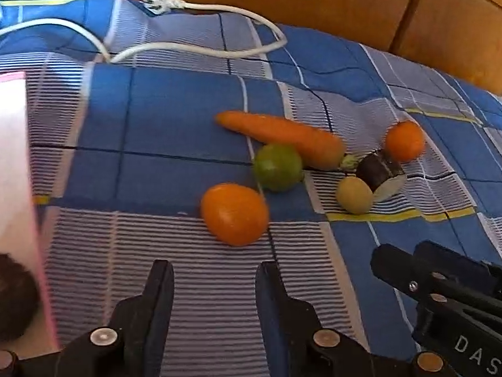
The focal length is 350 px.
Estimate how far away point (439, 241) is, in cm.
23.2
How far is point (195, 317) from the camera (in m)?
0.166
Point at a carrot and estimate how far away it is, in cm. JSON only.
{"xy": [321, 148], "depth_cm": 24.9}
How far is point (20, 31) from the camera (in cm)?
32.6
